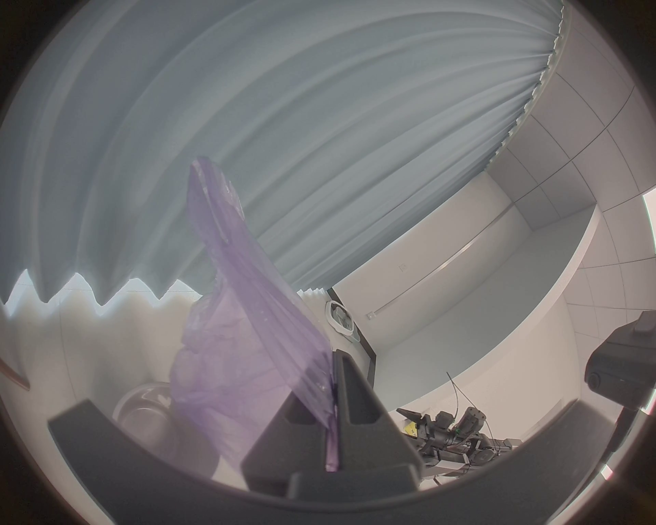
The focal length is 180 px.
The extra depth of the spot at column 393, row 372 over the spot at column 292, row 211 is 84.4 cm.
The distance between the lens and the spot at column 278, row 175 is 39.6 cm.
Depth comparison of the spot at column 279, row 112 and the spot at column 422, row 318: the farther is the spot at column 422, row 318.
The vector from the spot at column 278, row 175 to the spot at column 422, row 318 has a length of 213.9 cm.
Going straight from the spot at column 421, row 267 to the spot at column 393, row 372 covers 120.3 cm.
